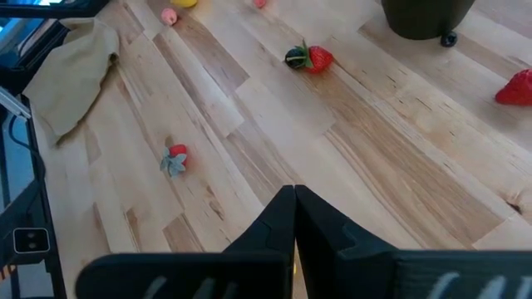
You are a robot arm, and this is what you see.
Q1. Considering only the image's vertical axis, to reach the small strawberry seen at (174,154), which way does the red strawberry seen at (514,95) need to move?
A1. down

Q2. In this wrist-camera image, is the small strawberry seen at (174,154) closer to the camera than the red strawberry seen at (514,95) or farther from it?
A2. farther

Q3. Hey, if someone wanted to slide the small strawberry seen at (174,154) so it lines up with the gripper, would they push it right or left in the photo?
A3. right

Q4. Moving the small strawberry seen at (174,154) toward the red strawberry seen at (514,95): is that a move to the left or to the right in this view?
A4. right

